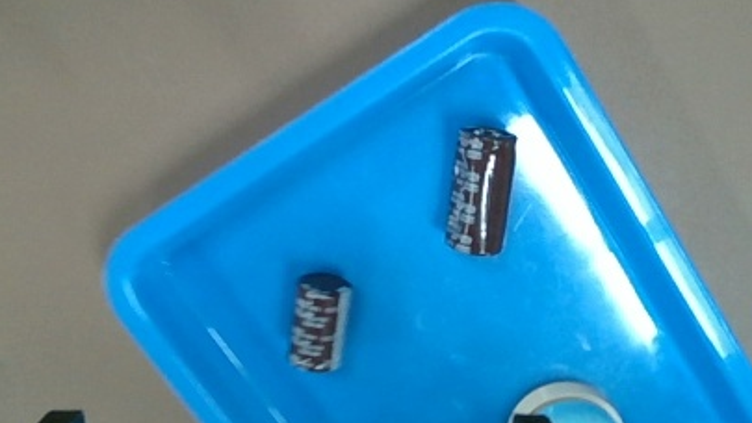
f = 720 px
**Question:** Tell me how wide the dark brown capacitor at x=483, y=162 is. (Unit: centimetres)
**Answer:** 2.9 centimetres

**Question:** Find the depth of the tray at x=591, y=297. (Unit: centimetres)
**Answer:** 39.6 centimetres

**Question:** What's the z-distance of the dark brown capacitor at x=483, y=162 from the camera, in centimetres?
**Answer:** 34.9 centimetres

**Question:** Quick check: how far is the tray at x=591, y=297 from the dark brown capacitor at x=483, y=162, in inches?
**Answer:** 4.4 inches

